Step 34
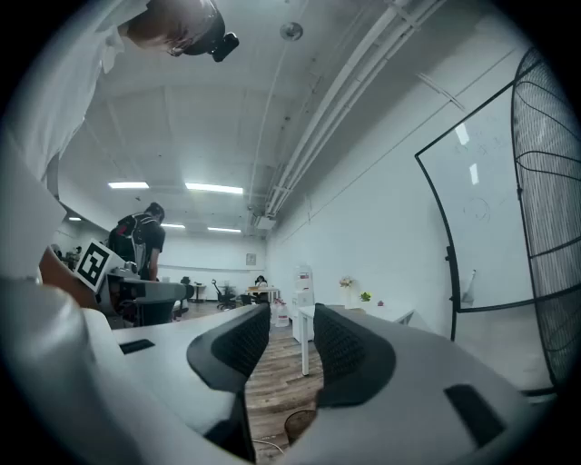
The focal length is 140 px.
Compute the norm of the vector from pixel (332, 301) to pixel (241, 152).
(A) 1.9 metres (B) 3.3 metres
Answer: B
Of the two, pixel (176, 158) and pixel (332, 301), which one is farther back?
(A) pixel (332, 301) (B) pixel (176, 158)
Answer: B
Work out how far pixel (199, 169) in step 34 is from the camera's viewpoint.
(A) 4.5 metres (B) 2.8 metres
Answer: B
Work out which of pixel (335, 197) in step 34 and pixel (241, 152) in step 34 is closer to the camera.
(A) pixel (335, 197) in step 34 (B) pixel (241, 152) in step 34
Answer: A
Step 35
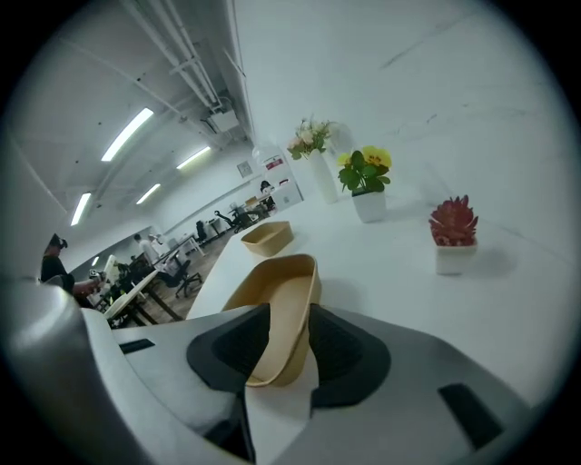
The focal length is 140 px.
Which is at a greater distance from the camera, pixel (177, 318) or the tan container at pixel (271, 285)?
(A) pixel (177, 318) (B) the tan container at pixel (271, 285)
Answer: A
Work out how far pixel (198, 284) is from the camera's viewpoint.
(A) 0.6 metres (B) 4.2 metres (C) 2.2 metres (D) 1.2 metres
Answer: C
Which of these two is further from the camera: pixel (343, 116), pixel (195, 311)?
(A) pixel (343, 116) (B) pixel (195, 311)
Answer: A
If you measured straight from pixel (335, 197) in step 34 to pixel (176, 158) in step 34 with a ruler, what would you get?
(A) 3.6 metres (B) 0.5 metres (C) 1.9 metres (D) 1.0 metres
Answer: A
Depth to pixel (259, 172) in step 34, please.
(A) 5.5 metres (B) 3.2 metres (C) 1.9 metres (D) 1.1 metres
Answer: B
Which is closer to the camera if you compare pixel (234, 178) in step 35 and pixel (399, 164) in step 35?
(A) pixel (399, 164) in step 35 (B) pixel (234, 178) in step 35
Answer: A
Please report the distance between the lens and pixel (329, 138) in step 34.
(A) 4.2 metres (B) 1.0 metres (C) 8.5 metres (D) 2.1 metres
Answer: D
